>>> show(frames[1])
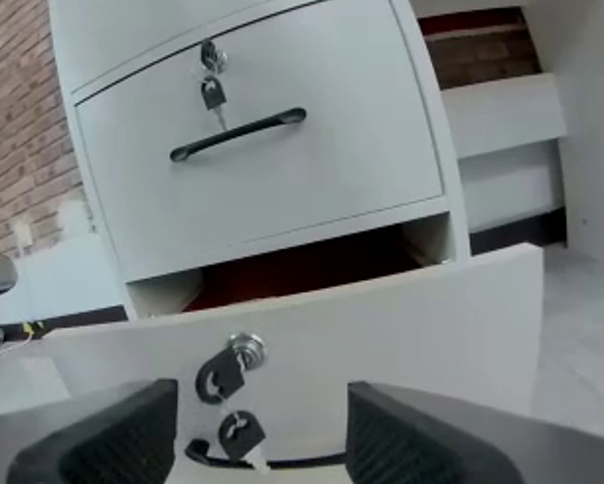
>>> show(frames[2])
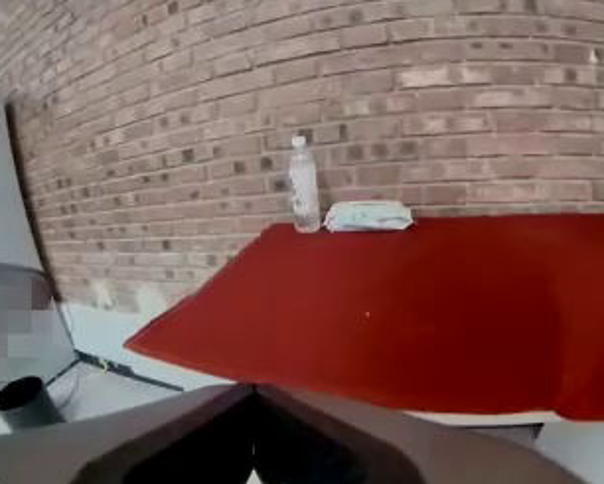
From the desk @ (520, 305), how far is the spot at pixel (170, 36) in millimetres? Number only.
1052
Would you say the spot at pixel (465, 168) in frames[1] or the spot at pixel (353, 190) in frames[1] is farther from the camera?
spot at pixel (465, 168) in frames[1]
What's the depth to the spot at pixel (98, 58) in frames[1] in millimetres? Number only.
212
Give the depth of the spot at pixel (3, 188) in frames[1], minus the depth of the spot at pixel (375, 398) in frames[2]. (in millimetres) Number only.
606
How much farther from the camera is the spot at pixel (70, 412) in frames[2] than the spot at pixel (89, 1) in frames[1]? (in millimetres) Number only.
791
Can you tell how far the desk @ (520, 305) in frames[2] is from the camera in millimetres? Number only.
331
